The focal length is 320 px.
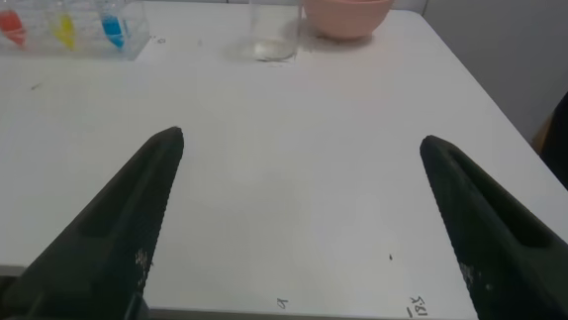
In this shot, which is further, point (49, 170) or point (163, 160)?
point (49, 170)

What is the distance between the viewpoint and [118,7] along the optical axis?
424mm

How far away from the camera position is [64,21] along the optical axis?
434mm

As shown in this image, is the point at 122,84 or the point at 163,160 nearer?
the point at 163,160

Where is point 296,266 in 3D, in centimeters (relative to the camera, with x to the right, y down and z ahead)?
(0.9, 7.8, 23.7)

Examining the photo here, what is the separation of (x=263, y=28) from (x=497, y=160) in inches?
13.06

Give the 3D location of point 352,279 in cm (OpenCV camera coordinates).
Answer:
(4.9, 8.6, 23.2)

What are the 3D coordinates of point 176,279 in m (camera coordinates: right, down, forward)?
(-0.076, 0.085, 0.226)

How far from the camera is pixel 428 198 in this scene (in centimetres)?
29.0

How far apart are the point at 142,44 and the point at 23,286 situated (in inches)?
19.57

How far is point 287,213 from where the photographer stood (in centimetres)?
27.2

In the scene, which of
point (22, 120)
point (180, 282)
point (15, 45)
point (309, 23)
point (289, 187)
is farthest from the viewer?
point (309, 23)

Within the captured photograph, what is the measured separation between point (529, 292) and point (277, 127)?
30.0 cm

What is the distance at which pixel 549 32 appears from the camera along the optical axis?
2.217 ft

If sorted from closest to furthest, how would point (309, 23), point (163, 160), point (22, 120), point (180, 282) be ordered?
point (163, 160)
point (180, 282)
point (22, 120)
point (309, 23)

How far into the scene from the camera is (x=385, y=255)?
0.247 metres

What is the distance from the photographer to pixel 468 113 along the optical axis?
39.0cm

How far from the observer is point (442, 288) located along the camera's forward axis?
23.0 cm

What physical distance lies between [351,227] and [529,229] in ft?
0.630

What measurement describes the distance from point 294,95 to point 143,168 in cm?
32.7

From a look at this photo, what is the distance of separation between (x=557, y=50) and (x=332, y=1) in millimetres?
578

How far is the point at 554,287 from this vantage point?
65mm

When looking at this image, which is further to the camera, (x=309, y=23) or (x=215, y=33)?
(x=309, y=23)
